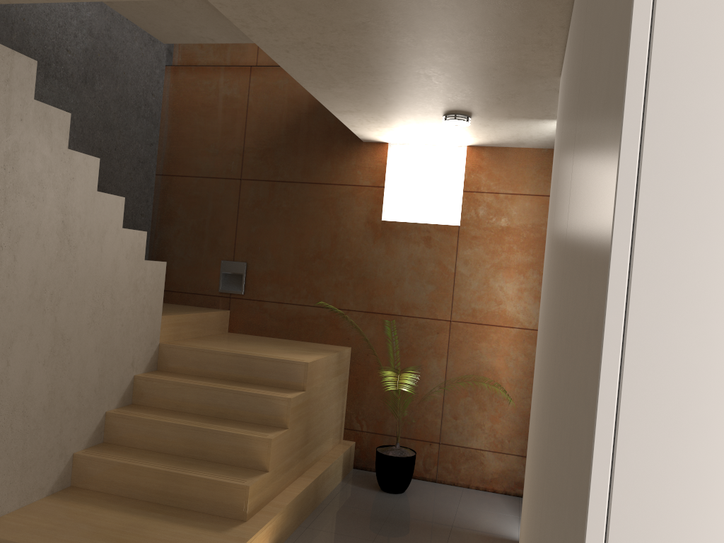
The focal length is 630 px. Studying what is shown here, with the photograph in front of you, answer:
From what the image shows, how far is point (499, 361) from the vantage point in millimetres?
4583

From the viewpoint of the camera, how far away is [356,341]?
4853 mm

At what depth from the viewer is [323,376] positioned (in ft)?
13.9

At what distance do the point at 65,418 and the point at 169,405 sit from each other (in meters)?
0.64

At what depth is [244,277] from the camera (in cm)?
509

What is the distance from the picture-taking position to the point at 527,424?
452cm

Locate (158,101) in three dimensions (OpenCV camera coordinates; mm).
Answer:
(-1714, -1429, 5270)

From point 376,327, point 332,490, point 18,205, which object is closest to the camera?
point 18,205

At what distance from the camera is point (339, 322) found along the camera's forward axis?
4891mm

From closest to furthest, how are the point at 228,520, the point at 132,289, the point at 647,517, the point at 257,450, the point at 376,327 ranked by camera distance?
1. the point at 647,517
2. the point at 228,520
3. the point at 257,450
4. the point at 132,289
5. the point at 376,327

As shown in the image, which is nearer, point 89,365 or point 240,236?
point 89,365

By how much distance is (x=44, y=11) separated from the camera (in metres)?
4.00

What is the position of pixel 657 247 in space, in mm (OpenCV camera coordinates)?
(305, -24, 647)

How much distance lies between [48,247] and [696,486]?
10.3ft

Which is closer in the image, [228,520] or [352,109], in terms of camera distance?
[228,520]

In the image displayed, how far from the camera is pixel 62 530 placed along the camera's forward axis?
2887 millimetres

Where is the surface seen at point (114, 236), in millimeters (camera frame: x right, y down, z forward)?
(-1425, -202, 3615)

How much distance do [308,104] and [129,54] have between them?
1.43 meters

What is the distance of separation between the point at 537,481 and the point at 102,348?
271cm

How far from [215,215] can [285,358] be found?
1739mm

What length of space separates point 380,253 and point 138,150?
84.2 inches

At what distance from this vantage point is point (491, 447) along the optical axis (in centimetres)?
458

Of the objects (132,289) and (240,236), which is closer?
(132,289)
